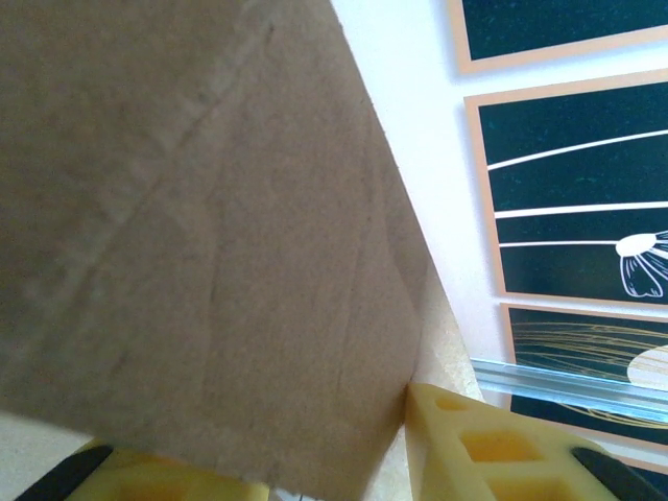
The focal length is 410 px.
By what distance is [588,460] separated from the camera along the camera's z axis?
61 millimetres

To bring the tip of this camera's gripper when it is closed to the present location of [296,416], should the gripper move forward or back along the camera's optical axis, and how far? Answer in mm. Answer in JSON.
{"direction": "back", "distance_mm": 18}

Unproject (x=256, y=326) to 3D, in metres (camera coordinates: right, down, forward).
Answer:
(-0.013, 0.012, 0.069)

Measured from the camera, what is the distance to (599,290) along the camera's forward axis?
1.658 feet

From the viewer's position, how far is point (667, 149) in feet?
1.091

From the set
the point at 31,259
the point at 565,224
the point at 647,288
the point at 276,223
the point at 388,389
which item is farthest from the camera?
the point at 647,288

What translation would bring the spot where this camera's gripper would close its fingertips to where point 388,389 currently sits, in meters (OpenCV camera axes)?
(0.012, -0.002, 0.002)

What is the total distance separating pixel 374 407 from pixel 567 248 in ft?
1.489

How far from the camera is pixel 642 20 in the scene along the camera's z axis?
0.268 metres

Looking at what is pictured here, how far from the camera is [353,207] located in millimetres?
82

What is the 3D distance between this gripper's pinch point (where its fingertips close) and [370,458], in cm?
1.6

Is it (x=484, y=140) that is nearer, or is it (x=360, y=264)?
(x=360, y=264)

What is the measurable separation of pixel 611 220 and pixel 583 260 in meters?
0.073

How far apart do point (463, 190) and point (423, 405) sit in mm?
395

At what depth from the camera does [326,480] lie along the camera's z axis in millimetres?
84

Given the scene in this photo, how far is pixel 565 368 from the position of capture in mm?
703

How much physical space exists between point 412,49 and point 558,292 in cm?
37.8

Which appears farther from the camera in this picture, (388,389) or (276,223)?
(388,389)

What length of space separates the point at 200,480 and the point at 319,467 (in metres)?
0.031

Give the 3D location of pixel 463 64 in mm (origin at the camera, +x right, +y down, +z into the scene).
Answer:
(106, -152, 330)

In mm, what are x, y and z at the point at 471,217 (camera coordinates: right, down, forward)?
(159, -40, 471)

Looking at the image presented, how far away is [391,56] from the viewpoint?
0.343 metres

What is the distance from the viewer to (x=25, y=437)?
16.3 centimetres

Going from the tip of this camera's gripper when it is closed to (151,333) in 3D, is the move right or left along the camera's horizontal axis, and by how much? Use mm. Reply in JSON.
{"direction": "left", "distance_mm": 27}

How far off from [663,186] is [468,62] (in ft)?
0.686

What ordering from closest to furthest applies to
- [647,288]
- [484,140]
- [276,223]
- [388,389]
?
1. [276,223]
2. [388,389]
3. [484,140]
4. [647,288]
